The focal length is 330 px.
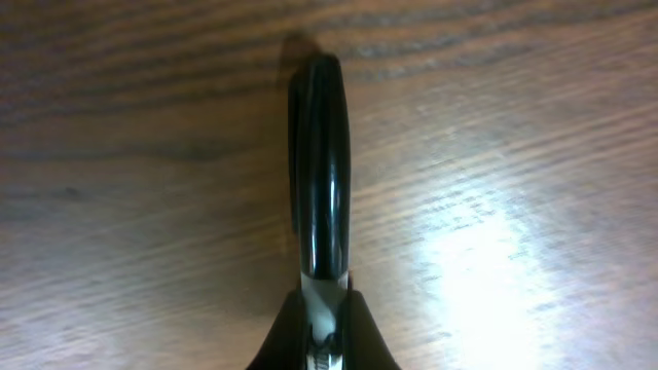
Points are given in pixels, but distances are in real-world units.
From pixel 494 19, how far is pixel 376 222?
5.6 cm

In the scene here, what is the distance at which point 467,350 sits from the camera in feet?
0.348

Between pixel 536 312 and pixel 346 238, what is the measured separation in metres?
0.069

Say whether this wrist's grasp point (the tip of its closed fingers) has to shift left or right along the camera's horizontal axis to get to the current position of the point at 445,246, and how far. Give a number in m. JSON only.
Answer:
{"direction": "right", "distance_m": 0.034}

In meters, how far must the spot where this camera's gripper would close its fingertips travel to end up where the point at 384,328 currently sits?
0.021

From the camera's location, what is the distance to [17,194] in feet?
0.277

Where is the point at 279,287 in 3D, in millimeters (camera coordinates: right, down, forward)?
(-13, 30, 96)

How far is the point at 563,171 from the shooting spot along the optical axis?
0.289 ft

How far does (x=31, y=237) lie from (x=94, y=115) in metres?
0.040

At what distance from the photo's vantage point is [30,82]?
0.076 metres

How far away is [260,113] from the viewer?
3.17 inches

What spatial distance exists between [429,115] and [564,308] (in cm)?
7.6

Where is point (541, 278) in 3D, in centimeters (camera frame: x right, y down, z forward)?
(6.4, 2.8, 9.8)

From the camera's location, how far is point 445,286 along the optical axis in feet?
0.321

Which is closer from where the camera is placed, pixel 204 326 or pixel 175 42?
pixel 175 42

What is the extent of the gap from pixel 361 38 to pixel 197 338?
0.096m

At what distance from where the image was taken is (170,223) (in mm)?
88

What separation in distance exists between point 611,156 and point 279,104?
0.088 metres

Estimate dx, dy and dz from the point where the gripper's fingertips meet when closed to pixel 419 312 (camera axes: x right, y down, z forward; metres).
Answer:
(0.029, 0.004, 0.006)

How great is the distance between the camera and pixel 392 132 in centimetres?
8.3

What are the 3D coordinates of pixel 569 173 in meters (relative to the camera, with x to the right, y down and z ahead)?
(0.065, -0.003, 0.088)

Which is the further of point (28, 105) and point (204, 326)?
point (204, 326)

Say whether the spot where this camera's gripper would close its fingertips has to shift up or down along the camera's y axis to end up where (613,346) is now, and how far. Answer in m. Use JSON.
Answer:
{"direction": "down", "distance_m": 0.018}

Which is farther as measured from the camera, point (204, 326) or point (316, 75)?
point (204, 326)

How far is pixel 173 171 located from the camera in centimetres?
8.4
